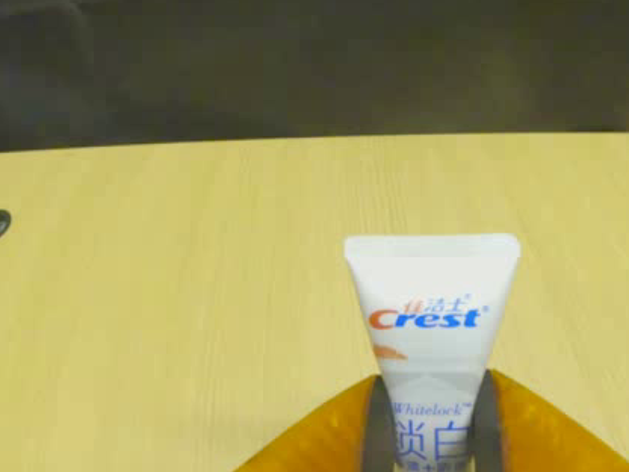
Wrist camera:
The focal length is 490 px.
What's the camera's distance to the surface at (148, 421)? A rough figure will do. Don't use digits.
Twelve inches

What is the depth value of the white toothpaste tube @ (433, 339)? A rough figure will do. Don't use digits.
Five inches

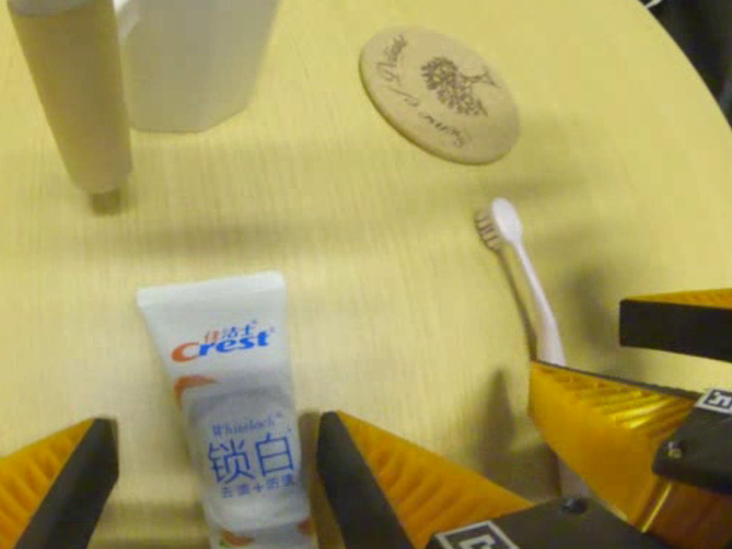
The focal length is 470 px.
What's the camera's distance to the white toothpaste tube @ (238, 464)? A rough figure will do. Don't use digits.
Six inches

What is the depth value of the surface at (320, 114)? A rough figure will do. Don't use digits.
Eight inches

